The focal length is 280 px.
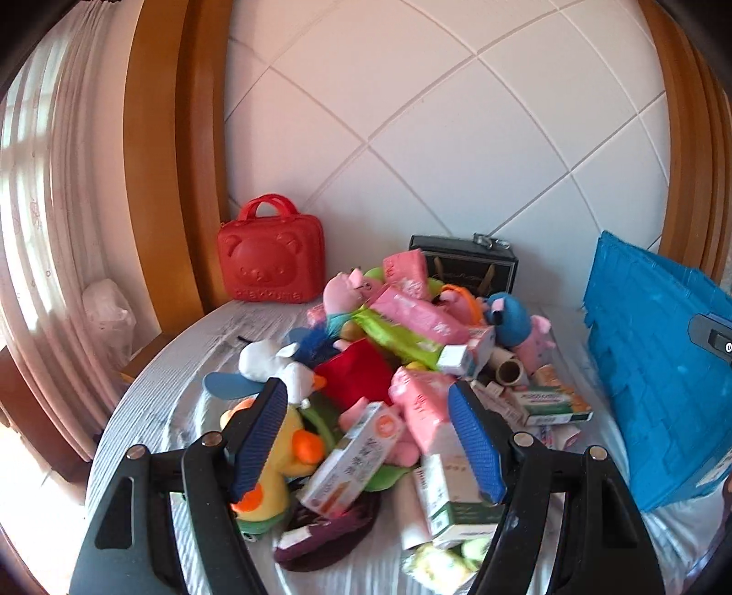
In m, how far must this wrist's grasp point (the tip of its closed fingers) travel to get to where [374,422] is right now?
0.180

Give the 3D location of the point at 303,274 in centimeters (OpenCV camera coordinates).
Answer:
(-15.7, -8.9, 70.5)

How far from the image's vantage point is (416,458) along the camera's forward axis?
0.299 metres

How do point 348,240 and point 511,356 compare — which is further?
point 348,240

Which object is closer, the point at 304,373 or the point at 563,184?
the point at 304,373

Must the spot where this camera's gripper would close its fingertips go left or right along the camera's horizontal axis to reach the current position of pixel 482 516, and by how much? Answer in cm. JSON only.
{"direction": "right", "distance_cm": 11.1}

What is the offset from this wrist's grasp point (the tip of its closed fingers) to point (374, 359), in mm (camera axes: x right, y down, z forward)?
(13, 32, 245)

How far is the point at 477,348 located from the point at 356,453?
0.808 ft

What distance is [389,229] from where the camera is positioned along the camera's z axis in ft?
2.521

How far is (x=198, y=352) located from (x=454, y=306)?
1.866 ft

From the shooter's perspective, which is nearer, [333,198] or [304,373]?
[304,373]

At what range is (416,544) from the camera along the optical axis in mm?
225

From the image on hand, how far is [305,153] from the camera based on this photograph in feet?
2.280

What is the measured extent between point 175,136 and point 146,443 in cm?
81.7

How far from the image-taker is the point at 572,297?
29.42 inches

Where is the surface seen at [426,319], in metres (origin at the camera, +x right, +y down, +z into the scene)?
(0.095, 0.015, 0.430)

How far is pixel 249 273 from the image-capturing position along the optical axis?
694 mm

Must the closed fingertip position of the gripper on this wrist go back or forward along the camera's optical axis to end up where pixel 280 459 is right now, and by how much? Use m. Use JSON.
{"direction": "forward", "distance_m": 0.135}

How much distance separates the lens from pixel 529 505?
4.8 centimetres

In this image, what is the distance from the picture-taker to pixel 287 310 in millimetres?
741

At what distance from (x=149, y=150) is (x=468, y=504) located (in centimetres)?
109.7

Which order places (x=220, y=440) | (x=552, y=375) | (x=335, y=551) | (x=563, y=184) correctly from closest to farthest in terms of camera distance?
(x=220, y=440)
(x=335, y=551)
(x=552, y=375)
(x=563, y=184)

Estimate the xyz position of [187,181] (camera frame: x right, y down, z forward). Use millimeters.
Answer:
(-533, -386, 657)

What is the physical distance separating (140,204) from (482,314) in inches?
41.79

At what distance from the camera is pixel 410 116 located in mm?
606

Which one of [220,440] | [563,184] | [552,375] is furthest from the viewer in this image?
[563,184]

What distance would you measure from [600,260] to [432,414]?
1.898 feet
